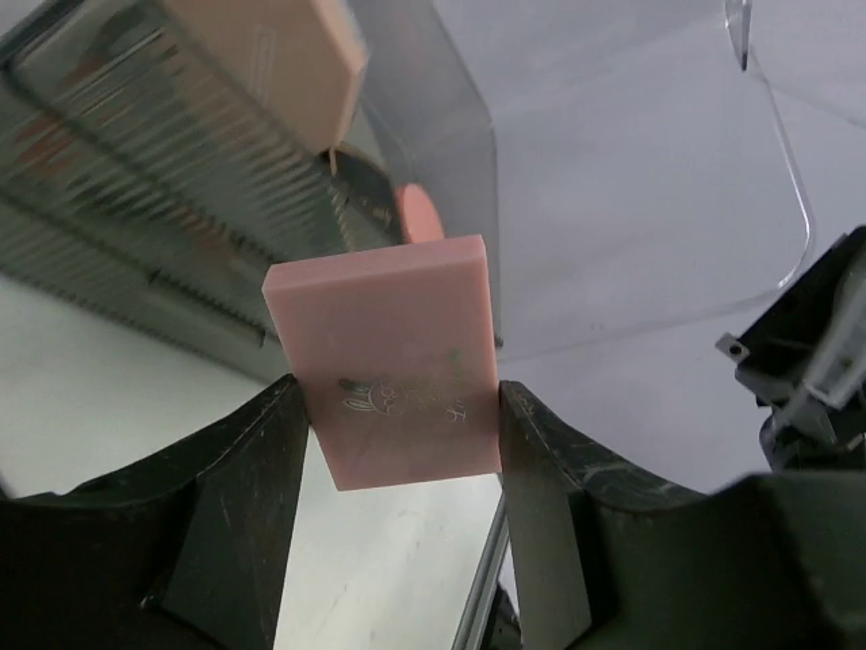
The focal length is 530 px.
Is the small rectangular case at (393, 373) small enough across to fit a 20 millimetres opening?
No
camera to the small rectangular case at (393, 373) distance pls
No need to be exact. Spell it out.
One hundred thirty-four millimetres
